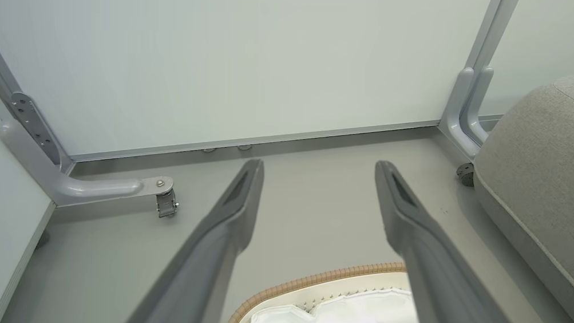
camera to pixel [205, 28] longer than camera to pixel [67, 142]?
No

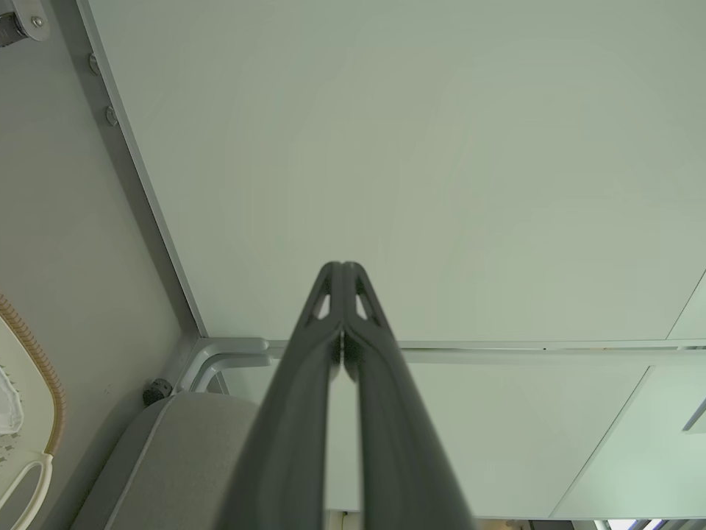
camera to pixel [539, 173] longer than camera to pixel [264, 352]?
No

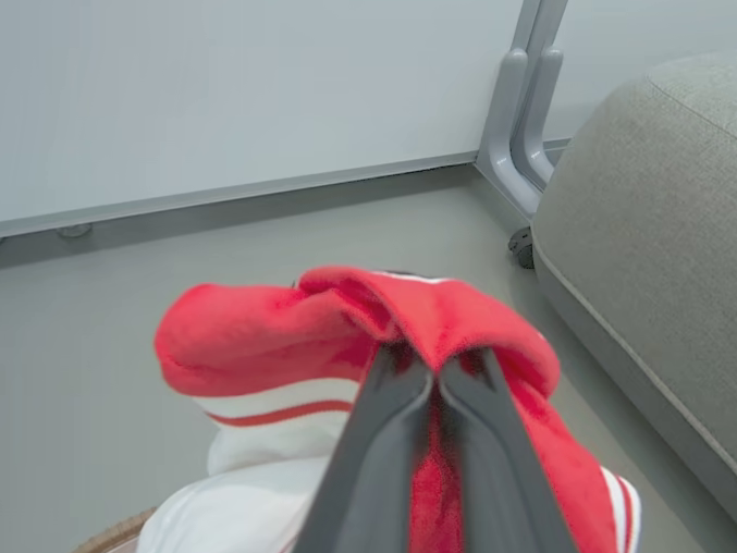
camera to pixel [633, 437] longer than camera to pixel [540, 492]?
Yes

